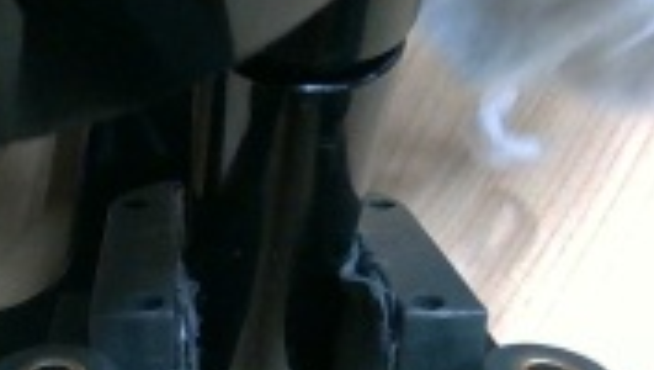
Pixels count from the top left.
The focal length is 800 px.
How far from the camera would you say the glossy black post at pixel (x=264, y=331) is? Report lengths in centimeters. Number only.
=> 8.5
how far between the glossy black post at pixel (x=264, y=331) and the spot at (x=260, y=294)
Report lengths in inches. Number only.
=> 0.2
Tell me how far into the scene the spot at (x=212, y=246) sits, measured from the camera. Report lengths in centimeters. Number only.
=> 8.3
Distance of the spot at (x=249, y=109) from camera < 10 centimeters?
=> yes
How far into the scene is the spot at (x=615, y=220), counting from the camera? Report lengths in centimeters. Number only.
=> 16.3
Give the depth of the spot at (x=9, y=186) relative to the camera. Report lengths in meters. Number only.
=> 0.147
